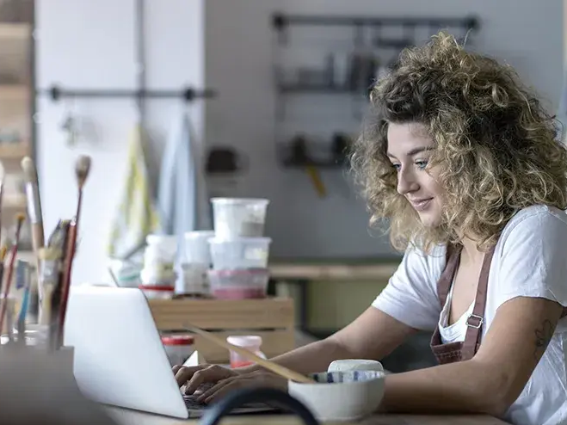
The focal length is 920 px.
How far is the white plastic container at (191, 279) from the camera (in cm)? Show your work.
Endpoints: (175, 282), (208, 282)
Physical size ≈ 9.3 cm
Size in the image = 208 - 175 = 33 px
Distance = focal length * physical size / size in the image = 920 * 9.3 / 33 = 259.3 cm
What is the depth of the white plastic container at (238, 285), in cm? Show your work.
Endpoints: (209, 283), (268, 281)
Physical size ≈ 15.7 cm
Size in the image = sqrt((268 - 209)^2 + (283 - 281)^2) = 59 px
Distance = focal length * physical size / size in the image = 920 * 15.7 / 59 = 244.8 cm
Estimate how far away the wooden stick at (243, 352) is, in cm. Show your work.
Endpoints: (185, 325), (308, 383)
Physical size ≈ 18.0 cm
Size in the image = sqrt((308 - 185)^2 + (383 - 325)^2) = 136 px
Distance = focal length * physical size / size in the image = 920 * 18.0 / 136 = 121.8 cm
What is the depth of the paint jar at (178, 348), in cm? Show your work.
Endpoints: (162, 343), (194, 343)
Physical size ≈ 6.6 cm
Size in the image = 194 - 162 = 32 px
Distance = focal length * physical size / size in the image = 920 * 6.6 / 32 = 189.8 cm
